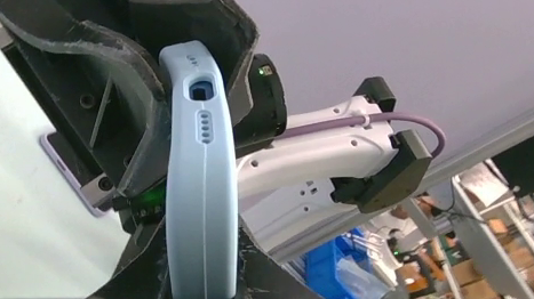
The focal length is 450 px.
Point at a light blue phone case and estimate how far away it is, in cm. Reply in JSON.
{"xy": [201, 203], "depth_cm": 8.0}
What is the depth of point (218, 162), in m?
0.08
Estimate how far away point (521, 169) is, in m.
0.93
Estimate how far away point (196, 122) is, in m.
0.09
